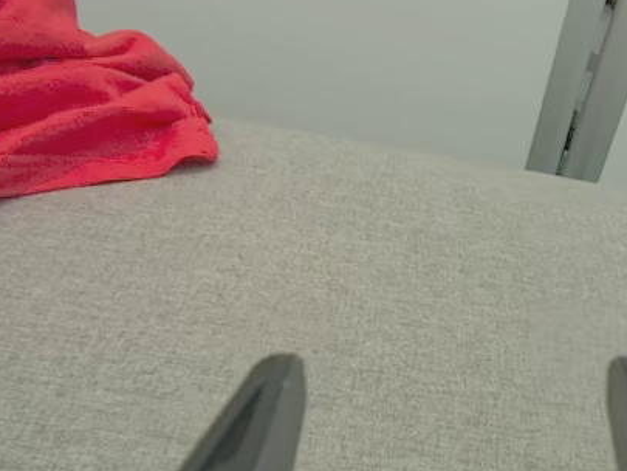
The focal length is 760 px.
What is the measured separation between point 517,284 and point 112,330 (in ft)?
0.52

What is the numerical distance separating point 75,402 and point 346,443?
0.08 m

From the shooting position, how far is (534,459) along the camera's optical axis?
0.22 metres

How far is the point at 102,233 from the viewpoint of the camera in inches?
12.40

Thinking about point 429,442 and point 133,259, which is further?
point 133,259

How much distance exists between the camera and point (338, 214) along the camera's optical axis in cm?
34.8

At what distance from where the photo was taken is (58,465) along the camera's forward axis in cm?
21.3

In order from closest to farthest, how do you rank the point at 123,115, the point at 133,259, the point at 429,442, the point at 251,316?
the point at 429,442 → the point at 251,316 → the point at 133,259 → the point at 123,115

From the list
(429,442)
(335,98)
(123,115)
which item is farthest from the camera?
(335,98)

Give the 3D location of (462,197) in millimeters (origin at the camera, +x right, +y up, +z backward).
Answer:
(76, 20, -383)

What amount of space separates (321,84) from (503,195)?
36.4 cm

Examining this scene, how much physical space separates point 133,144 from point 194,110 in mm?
43

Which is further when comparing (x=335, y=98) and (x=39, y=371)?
(x=335, y=98)

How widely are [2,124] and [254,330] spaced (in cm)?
14.9

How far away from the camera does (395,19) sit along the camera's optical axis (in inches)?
27.06

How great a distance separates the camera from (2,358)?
0.816ft

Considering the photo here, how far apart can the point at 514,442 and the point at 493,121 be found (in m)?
0.53

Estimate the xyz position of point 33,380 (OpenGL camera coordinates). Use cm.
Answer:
(-8.5, -4.5, -24.1)

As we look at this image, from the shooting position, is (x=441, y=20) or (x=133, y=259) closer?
(x=133, y=259)

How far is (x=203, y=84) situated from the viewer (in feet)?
2.42

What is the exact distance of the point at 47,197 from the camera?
0.34 m

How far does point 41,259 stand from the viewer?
0.30 meters

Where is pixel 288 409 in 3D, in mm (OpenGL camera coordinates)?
(-3, -22, -95)
